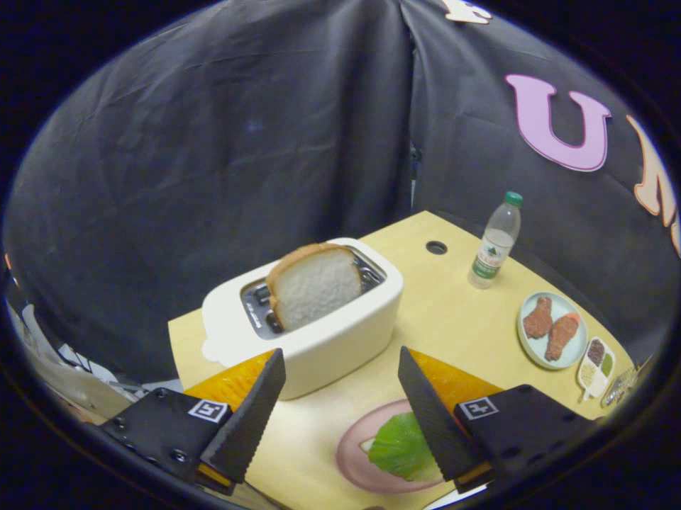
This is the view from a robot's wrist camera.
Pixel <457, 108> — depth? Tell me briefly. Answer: Estimated at 46.2 cm.
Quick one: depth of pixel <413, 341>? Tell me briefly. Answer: It's 33.4 cm away.
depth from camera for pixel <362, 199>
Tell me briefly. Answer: Estimated at 72.2 cm.
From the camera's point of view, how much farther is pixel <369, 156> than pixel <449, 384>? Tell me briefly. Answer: 55.3 cm farther.
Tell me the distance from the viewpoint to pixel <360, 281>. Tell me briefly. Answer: Approximately 23.2 cm.
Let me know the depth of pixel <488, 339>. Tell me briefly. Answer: Looks like 32.0 cm.
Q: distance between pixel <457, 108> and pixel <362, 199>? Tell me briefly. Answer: 45.6 cm or so.
